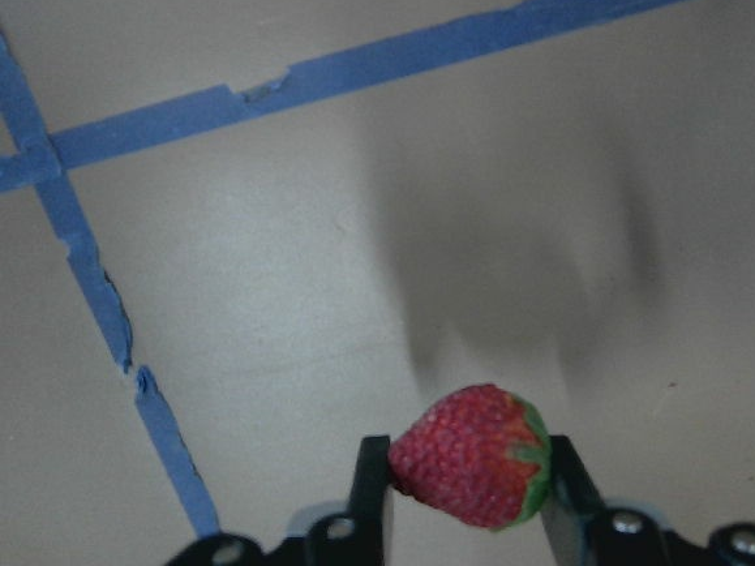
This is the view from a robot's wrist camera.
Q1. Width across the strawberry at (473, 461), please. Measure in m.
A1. 0.03 m or so.

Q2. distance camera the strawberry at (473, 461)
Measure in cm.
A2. That's 13 cm.

